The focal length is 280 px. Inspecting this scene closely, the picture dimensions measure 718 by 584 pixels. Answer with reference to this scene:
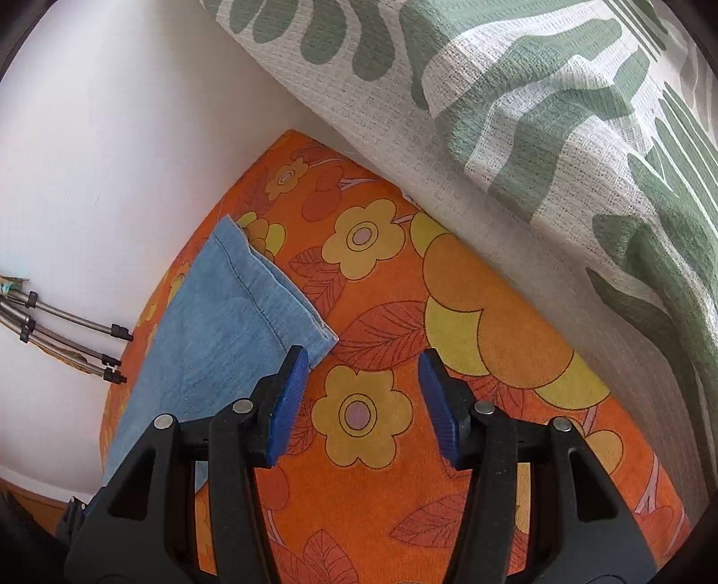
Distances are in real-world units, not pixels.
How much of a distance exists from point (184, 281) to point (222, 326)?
0.139 metres

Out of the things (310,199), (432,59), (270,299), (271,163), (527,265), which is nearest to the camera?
(432,59)

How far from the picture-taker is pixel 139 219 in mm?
331

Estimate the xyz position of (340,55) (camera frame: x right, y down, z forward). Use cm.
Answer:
(-1.4, -16.5, 15.0)

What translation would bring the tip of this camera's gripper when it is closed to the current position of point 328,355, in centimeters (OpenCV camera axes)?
(-2.3, 1.2, 5.8)

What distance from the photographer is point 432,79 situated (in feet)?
0.347

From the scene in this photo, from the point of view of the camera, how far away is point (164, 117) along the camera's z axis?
0.263 m

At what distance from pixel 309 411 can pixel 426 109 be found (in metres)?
0.222

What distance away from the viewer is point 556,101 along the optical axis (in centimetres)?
9.5

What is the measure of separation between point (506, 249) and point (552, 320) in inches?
2.13

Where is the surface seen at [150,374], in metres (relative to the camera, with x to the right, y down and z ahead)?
(-0.293, 0.126, 0.290)

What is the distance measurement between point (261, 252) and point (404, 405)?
0.672ft

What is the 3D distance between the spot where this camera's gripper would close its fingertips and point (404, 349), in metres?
0.042

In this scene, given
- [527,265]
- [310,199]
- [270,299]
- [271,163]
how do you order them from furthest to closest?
[271,163]
[310,199]
[270,299]
[527,265]

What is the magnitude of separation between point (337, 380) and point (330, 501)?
0.087 m

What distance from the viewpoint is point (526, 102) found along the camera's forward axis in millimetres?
107

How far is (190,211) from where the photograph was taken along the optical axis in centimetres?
37.7

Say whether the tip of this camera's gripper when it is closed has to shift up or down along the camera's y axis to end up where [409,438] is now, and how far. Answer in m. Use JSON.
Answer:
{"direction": "down", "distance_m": 0.051}

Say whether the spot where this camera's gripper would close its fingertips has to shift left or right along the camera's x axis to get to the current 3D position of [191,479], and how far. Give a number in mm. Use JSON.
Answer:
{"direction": "left", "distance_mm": 51}

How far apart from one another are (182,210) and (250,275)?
245 mm

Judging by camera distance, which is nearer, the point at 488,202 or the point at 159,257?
the point at 488,202

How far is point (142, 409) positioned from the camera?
0.277 m

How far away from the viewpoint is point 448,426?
0.238 feet

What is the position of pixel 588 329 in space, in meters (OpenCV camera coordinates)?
(0.144, 0.029, 0.130)

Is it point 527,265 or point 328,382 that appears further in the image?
point 328,382

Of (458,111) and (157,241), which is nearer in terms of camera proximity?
(458,111)

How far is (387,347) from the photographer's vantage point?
168 millimetres
